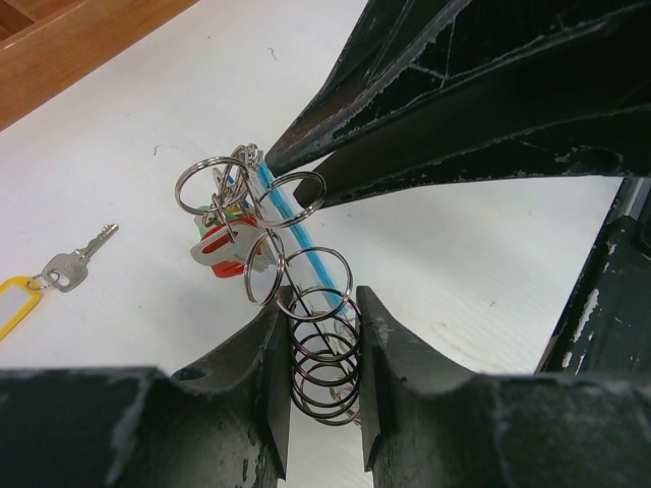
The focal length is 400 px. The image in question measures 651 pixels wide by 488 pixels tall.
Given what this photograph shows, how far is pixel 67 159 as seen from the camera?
28.3 cm

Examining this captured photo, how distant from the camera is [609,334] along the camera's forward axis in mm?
270

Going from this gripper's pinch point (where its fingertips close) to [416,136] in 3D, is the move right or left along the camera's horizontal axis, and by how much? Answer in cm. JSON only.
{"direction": "right", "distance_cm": 2.4}

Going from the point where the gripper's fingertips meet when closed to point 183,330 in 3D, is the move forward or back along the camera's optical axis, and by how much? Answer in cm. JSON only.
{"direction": "forward", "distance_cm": 9.4}

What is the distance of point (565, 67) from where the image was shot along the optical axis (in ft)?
0.25

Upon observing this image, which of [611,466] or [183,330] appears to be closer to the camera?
[611,466]

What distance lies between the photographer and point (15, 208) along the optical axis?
0.864ft

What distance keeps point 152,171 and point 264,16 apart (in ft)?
0.62

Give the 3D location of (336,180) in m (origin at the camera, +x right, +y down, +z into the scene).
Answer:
(0.001, -0.018, 0.115)

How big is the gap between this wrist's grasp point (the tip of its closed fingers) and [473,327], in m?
0.16

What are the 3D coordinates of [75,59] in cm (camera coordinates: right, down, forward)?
(-19.5, -14.0, 29.9)

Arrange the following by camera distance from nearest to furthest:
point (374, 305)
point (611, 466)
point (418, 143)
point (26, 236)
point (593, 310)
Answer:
point (611, 466) → point (418, 143) → point (374, 305) → point (26, 236) → point (593, 310)

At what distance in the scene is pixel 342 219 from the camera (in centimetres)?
28.7

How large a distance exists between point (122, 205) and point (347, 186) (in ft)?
0.72

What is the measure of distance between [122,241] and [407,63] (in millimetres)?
241

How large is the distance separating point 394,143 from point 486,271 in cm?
20.8

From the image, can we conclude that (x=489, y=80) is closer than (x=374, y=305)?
Yes

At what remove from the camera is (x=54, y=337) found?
0.765 feet

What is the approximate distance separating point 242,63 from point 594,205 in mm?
315

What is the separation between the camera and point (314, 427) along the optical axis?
0.23m

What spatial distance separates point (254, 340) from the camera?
9.3 cm

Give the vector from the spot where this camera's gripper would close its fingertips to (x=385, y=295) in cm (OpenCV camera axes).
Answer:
(3.8, 1.6, 11.8)

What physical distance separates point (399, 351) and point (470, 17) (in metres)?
0.07

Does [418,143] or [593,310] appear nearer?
[418,143]

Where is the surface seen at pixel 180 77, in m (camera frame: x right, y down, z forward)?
(-0.125, -0.137, 0.325)

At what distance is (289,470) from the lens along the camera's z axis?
0.22 metres

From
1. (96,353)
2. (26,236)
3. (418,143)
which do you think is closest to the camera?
(418,143)
